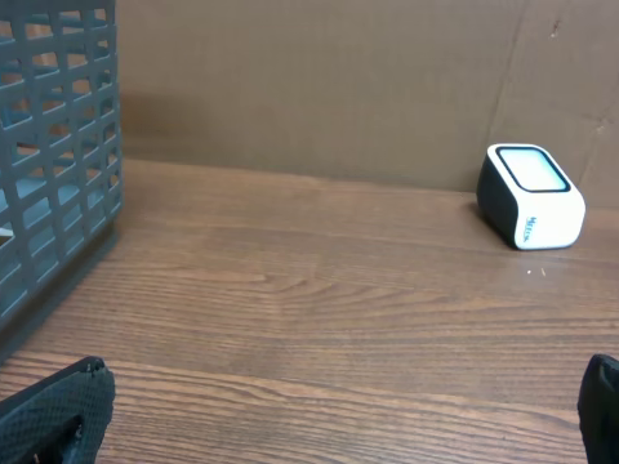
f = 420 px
The point at (154, 267) sits 416 millimeters from the camera.
In camera coordinates, the point at (538, 420) has a depth of 280 millimeters.
From the point at (494, 164) to the point at (289, 351) it is 337 millimeters.
The point at (203, 147) has a depth from the camera of 653 millimeters.
